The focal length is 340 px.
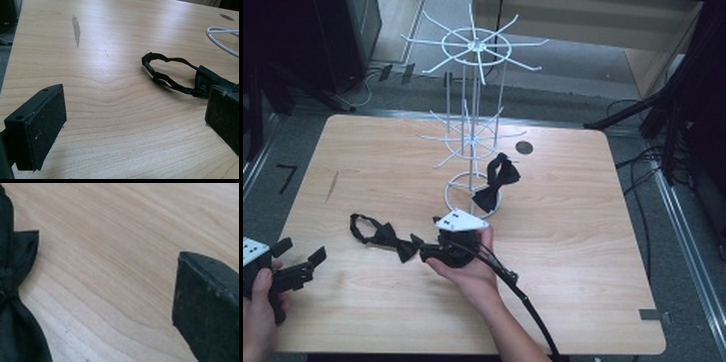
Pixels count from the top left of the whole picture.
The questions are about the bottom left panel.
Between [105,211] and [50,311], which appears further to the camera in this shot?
[105,211]

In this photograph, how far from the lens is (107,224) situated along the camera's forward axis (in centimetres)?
22.4

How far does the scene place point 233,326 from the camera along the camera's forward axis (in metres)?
0.08

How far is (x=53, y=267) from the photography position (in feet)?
0.65

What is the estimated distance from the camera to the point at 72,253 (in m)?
0.21

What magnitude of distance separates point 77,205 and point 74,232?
28 mm

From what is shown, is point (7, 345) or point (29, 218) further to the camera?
point (29, 218)

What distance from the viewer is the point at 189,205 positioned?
0.24 meters

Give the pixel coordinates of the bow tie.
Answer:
(17, 342)

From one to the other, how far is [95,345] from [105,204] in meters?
0.11

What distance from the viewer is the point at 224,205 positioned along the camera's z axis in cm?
23.6

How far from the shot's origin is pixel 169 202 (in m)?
0.24

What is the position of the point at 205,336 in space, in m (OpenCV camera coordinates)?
(0.021, 0.016, 0.091)

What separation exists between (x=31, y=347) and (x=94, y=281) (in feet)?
0.19

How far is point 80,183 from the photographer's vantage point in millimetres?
257

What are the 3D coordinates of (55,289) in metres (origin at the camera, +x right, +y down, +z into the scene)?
(-0.036, 0.010, 0.188)

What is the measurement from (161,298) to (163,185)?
102 millimetres

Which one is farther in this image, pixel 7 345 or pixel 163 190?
pixel 163 190
